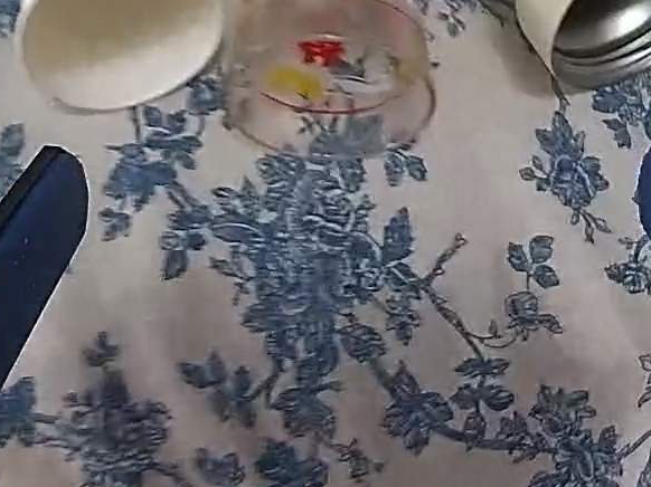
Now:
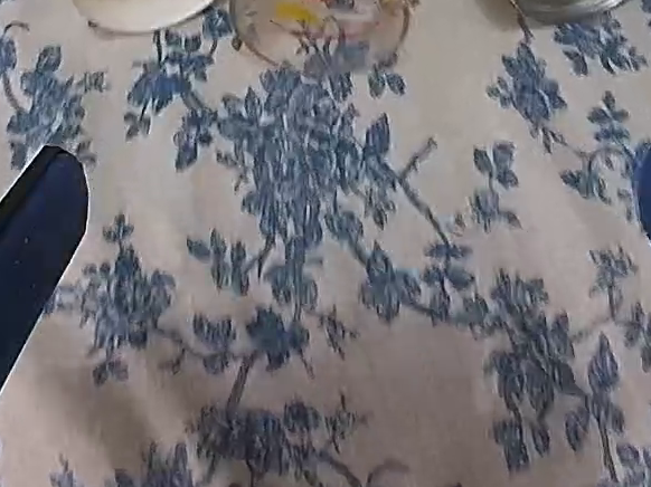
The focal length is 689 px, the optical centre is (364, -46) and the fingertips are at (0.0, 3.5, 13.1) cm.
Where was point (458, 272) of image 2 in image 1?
[495, 391]
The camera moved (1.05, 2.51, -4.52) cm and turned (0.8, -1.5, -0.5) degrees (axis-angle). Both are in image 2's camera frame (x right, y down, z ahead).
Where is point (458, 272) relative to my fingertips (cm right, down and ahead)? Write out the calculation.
In image 1: (495, 391)
Lens distortion: too large to triangulate
Depth ≈ 21.6 cm
Right of the camera ≈ 3.2 cm
Down from the camera ≈ 10.9 cm
Offset = (right, down, depth) - fingertips = (3.2, 10.9, 21.6) - (0.0, 3.5, 13.1) = (3.2, 7.4, 8.5) cm
Between the fingers? no
